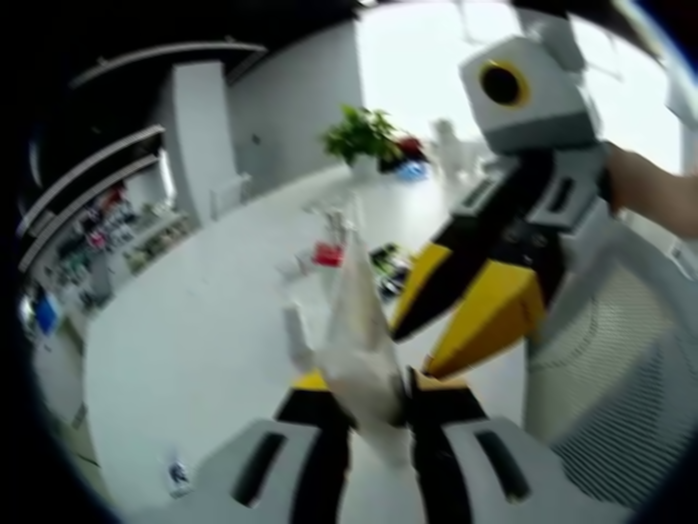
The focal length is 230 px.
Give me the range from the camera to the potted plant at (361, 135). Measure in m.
0.89 meters.

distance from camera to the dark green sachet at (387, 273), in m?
0.36 meters.

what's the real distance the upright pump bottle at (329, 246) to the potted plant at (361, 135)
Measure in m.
0.91 meters.

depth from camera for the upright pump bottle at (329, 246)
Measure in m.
0.17 meters.

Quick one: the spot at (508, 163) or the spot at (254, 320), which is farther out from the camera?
The spot at (254, 320).

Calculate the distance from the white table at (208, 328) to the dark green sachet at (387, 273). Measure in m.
0.31 meters.

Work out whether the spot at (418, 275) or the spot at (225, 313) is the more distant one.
The spot at (225, 313).

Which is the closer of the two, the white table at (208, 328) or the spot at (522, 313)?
The spot at (522, 313).

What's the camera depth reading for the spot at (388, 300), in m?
0.31 meters.

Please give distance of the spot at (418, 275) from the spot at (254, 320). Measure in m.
0.29 meters.

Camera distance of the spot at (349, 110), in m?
0.90 meters.

